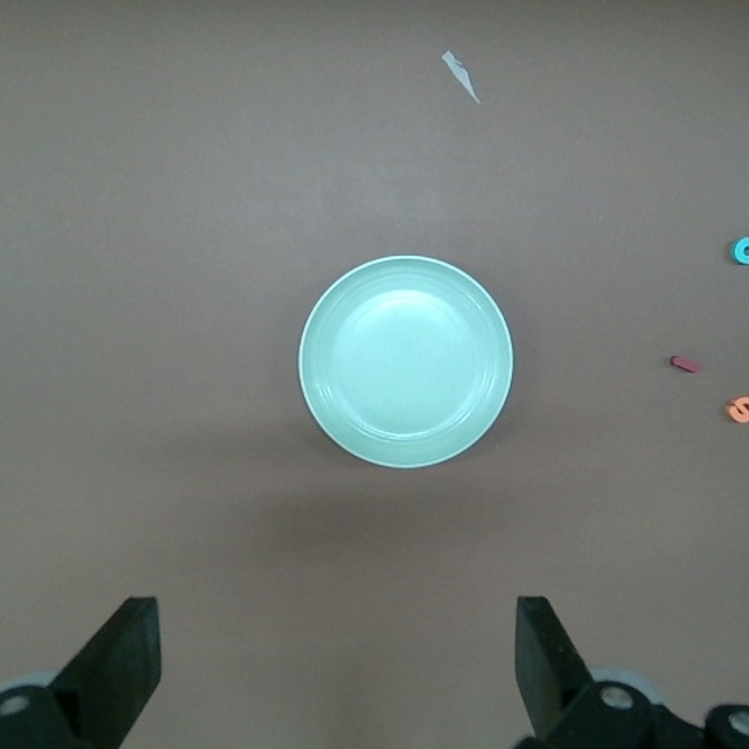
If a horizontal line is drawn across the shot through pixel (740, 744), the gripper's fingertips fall above it.
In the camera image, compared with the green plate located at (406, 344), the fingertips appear lower.
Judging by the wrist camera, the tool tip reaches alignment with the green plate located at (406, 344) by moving up.
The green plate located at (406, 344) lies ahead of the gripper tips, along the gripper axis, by 17 in.
